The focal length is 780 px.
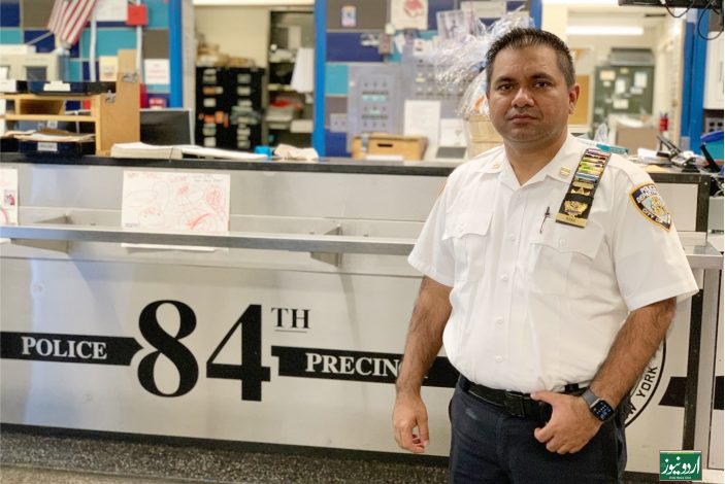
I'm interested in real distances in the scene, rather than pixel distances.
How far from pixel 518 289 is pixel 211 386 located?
159cm

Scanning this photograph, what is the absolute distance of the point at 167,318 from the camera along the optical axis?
281 cm

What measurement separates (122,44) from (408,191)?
4.58 metres

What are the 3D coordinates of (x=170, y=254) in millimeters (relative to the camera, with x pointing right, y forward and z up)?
(-682, 2773, -46)

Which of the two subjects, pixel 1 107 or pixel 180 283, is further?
pixel 1 107

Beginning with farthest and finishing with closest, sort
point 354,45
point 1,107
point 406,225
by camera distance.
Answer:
1. point 354,45
2. point 1,107
3. point 406,225

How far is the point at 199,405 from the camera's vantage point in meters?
2.84

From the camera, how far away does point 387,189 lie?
8.73ft

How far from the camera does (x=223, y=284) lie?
2.76 m

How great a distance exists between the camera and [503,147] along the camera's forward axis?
1.69 meters

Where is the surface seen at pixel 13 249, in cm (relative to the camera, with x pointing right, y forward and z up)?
(-130, 290, -3)

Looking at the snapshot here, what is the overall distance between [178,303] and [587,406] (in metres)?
1.71

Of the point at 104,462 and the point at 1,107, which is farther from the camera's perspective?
the point at 1,107

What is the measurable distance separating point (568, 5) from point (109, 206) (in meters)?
7.05

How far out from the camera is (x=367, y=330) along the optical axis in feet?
8.85

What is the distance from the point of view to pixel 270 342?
2.75 metres

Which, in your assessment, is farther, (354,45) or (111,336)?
(354,45)

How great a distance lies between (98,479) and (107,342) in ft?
1.58

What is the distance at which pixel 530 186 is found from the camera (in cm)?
159

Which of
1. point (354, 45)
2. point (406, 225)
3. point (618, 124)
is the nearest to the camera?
point (406, 225)

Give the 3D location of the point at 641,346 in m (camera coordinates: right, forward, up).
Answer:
(0.53, 1.48, -0.20)

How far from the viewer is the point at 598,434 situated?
1.52 meters

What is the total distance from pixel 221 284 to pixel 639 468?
157 centimetres
